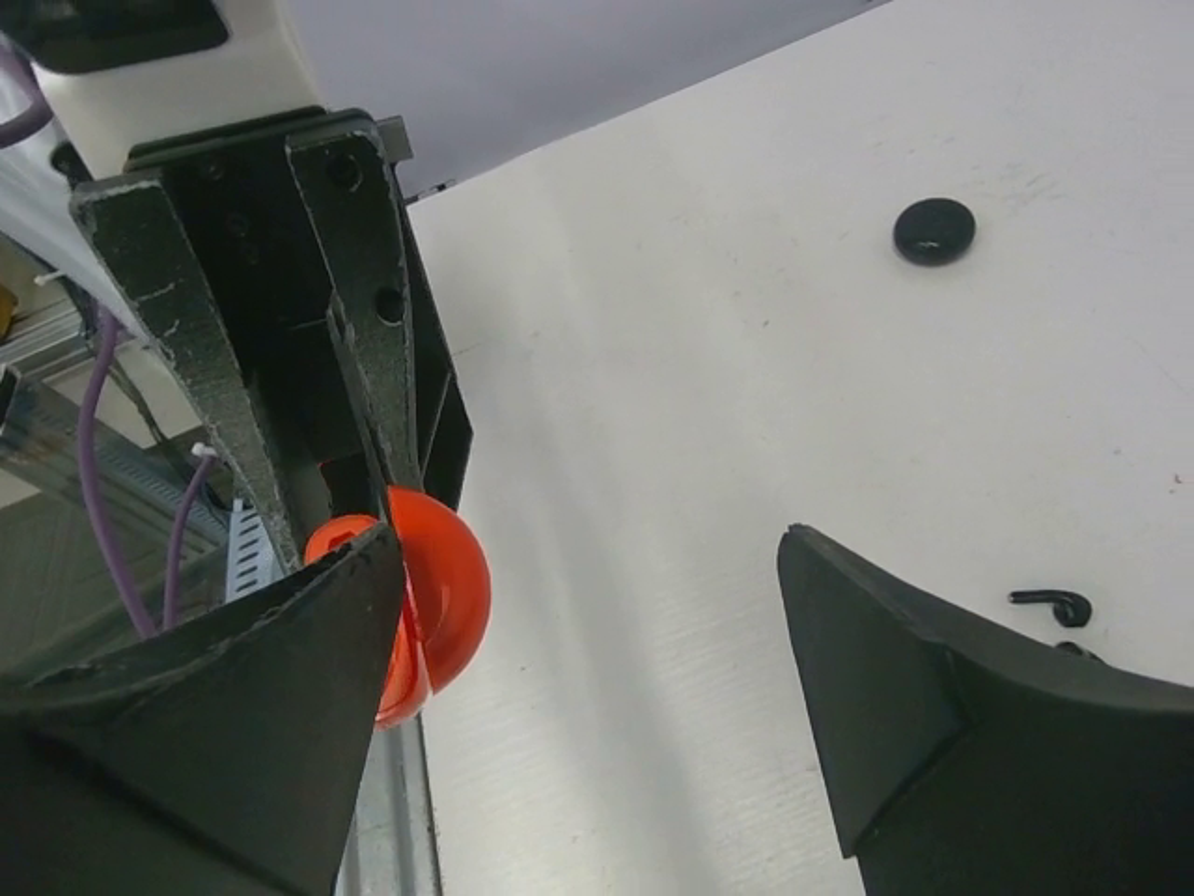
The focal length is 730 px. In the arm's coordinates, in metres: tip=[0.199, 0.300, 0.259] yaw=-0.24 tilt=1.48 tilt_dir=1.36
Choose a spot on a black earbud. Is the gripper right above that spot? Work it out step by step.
Black earbud: at (1058, 602)
Spot straight below the gripper: (735, 764)
Error right in the image ≈ 0.158 m
Error up in the image ≈ 0.061 m
Image right, in the arm's axes = (cos(yaw), sin(yaw)) = (cos(-0.24), sin(-0.24)) = (0.971, -0.238)
Image up, in the arm's axes = (-sin(yaw), cos(yaw)) = (0.238, 0.971)
Move = error right · image right + error up · image up = 0.158 · (0.971, -0.238) + 0.061 · (0.238, 0.971) = (0.168, 0.022) m
New position = tip + move = (0.199, 0.300) + (0.168, 0.022) = (0.367, 0.322) m
Length of the move = √(0.168² + 0.022²) = 0.169 m
Lined up (within 0.02 m)? 0.169 ≥ 0.02, so no
